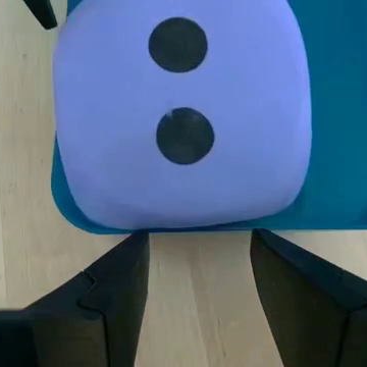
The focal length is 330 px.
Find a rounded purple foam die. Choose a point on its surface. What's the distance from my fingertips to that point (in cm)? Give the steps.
Where the fingertips would meet: pixel (198, 241), depth ≈ 10.9 cm
Rounded purple foam die: pixel (185, 113), depth ≈ 8.9 cm
Ahead = object depth - fingertip depth = 8.9 - 10.9 = -2.0 cm
Right of the fingertips ≈ -0.6 cm
Down from the fingertips ≈ -3.8 cm
Distance = √(ahead² + right² + down²) = √((-2.0)² + (-0.6)² + (-3.8)²) = 4.3 cm
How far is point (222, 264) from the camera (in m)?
0.169
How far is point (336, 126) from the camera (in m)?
0.145
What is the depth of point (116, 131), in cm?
9.1
